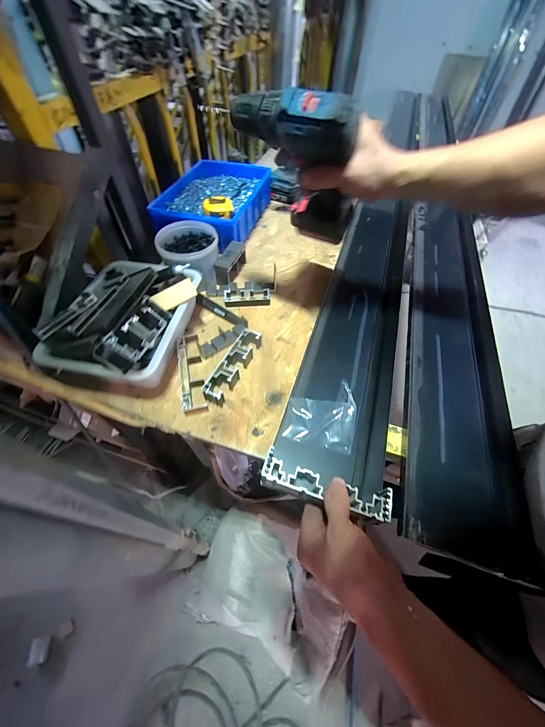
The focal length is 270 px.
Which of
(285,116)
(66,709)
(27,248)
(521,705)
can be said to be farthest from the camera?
(66,709)

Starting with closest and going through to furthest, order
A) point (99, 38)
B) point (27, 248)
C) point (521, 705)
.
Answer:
point (521, 705), point (27, 248), point (99, 38)

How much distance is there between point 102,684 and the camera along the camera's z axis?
0.863 m

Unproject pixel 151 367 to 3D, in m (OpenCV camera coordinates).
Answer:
(-0.169, 0.006, 0.378)

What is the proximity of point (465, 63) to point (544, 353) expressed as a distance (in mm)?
1773

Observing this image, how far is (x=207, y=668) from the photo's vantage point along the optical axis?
0.914m

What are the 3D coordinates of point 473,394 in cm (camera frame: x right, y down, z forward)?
(34.6, 5.4, 46.8)

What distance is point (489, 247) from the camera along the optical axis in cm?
210.7

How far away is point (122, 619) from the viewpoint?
943 mm

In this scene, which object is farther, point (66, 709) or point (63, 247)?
point (66, 709)

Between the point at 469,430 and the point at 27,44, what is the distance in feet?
3.180

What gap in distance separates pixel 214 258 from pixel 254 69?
4.370 feet

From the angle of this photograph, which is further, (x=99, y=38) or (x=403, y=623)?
(x=99, y=38)

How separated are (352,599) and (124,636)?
1.140 metres

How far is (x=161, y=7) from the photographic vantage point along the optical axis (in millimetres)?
570

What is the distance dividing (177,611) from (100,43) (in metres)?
1.561

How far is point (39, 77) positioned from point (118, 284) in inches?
16.49

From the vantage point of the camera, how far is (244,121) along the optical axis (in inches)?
12.80

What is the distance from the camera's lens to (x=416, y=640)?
22.6cm

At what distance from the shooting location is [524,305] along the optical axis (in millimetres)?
2091

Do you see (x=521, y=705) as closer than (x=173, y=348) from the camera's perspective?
Yes

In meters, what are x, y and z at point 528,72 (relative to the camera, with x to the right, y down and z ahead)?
(1.358, -1.539, 1.439)

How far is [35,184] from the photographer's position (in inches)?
16.61
